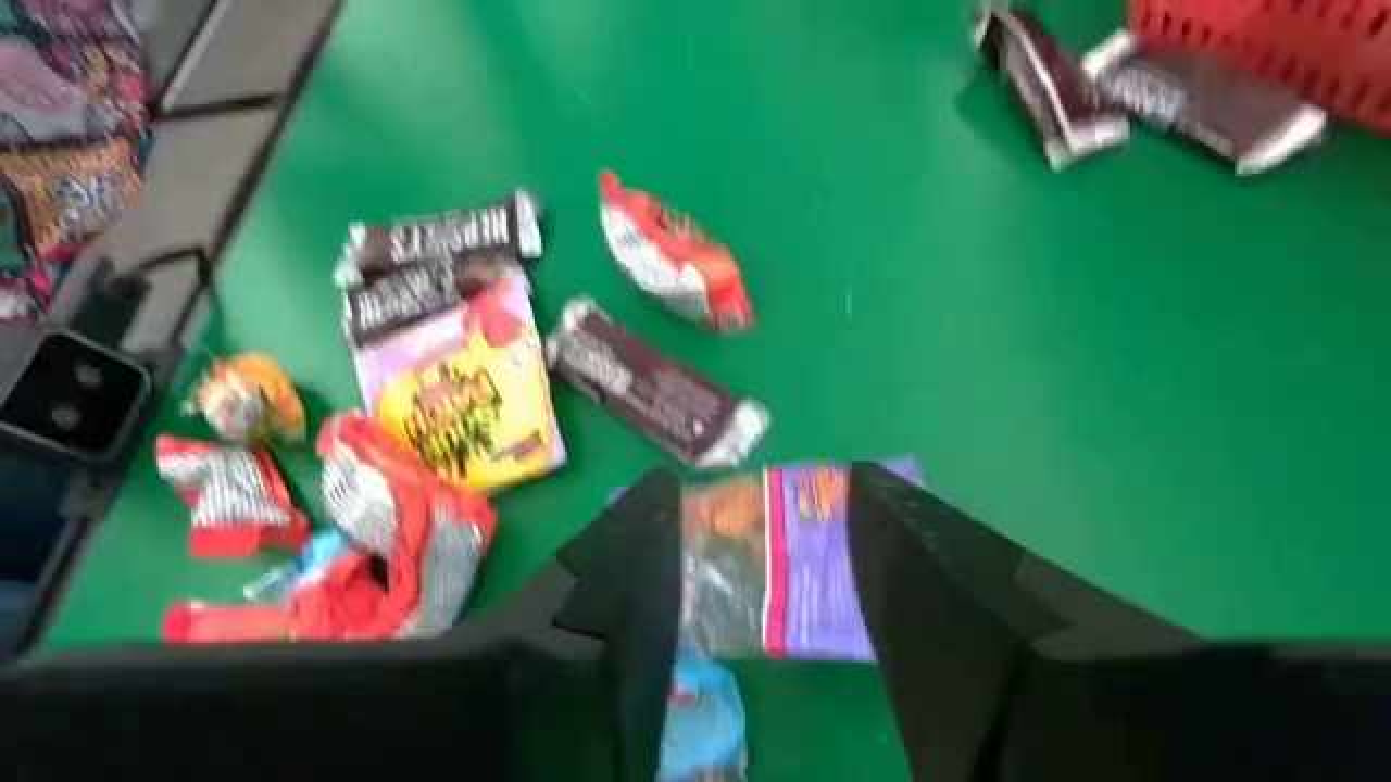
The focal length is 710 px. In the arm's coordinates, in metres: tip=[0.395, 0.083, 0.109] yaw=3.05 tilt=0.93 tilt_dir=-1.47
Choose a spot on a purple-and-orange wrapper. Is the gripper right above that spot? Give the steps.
Purple-and-orange wrapper: at (777, 541)
Going straight down, the gripper lands at: (815, 625)
Gap right in the image ≈ -0.008 m
Gap up in the image ≈ 0.021 m
Image right, in the arm's axes = (cos(yaw), sin(yaw)) = (cos(3.05), sin(3.05)) = (-0.996, 0.091)
Image up, in the arm's axes = (-sin(yaw), cos(yaw)) = (-0.091, -0.996)
Move = gap right × image right + gap up × image up = -0.008 × (-0.996, 0.091) + 0.021 × (-0.091, -0.996) = (0.006, -0.022) m
Goal = tip + move = (0.395, 0.083) + (0.006, -0.022) = (0.401, 0.061) m
Length of the move = √(0.006² + (-0.022)²) = 0.023 m
Lined up (within 0.02 m)? 0.023 ≥ 0.02, so no
